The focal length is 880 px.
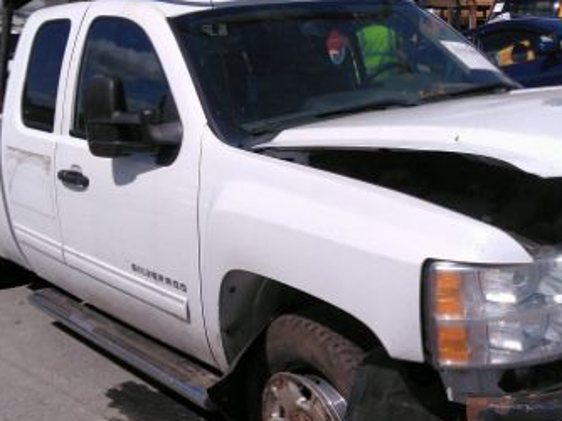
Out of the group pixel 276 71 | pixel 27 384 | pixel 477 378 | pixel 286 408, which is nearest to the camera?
pixel 477 378

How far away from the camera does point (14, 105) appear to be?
16.7ft

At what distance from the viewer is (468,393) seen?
2.58 metres

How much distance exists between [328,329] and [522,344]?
0.78m

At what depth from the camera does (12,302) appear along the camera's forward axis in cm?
651

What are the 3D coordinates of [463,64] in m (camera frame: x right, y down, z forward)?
(0.93, -0.74, 4.51)

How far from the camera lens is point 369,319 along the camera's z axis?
8.93ft

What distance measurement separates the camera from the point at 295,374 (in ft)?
10.7

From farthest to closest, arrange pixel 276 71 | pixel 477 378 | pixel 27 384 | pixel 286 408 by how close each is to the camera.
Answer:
pixel 27 384
pixel 276 71
pixel 286 408
pixel 477 378

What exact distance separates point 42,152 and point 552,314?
10.0 feet

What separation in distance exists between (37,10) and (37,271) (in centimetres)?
152

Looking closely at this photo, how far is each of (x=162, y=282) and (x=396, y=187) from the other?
1188mm

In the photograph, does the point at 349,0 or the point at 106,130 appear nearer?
the point at 106,130

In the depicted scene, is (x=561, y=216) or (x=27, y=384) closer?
(x=561, y=216)

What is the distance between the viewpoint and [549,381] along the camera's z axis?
2622 millimetres

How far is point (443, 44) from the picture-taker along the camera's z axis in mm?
4603

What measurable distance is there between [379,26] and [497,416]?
97.3 inches

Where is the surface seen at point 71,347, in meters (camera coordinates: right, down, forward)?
(-1.30, 0.86, 5.51)

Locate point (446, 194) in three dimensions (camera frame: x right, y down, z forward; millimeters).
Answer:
(597, -57, 3146)

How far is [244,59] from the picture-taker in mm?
3904

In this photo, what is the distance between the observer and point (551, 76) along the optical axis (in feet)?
37.5

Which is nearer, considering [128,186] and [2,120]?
[128,186]

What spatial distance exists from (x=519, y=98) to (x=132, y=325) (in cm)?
218
